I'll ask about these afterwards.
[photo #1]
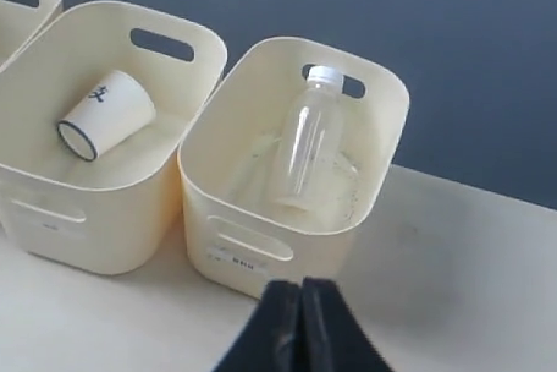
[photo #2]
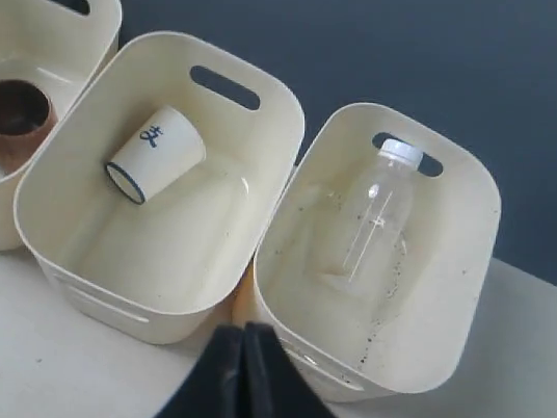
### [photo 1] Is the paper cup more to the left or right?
left

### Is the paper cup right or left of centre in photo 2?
left

